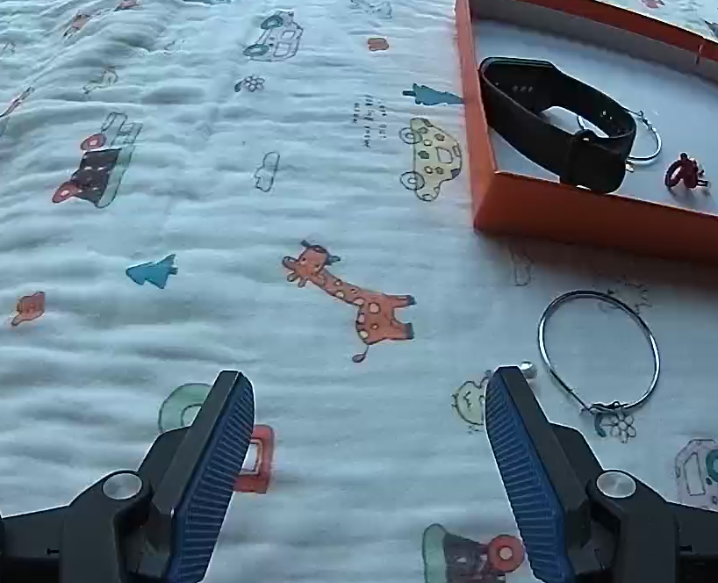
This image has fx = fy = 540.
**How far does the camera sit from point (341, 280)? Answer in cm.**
18.7

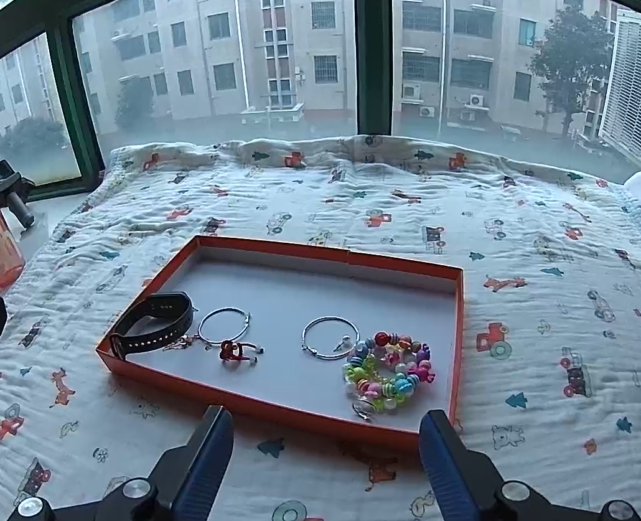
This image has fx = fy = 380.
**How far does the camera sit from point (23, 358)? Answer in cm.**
33.1

